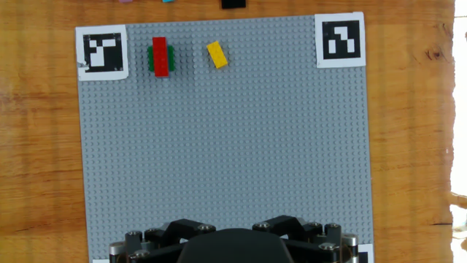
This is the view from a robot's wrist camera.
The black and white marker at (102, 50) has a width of 6.6 cm.
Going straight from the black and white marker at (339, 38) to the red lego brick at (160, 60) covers 23.6 cm.
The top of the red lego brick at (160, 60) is 3.2 cm above the tabletop.
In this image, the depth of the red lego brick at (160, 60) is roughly 40.9 cm.
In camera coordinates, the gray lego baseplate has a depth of 44.0 cm.
